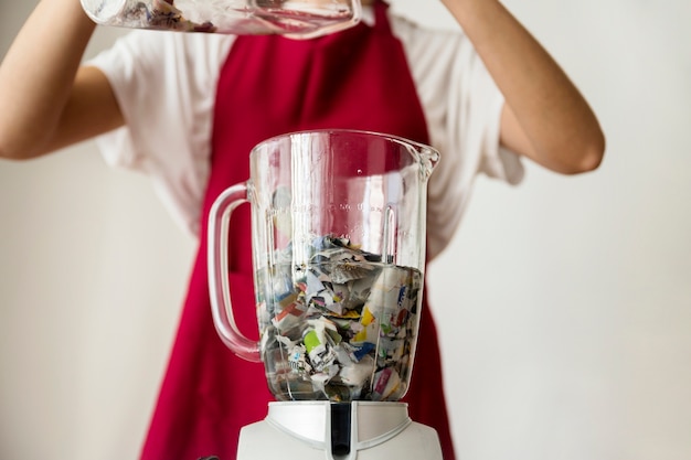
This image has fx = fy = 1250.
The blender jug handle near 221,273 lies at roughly 96.4 cm from the camera.
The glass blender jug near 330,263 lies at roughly 88.0 cm from the camera.
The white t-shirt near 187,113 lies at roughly 129.0 cm from the camera.
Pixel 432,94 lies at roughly 135.2 cm from the camera.
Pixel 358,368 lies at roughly 87.2 cm from the camera.
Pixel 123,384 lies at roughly 156.5 cm from the camera.
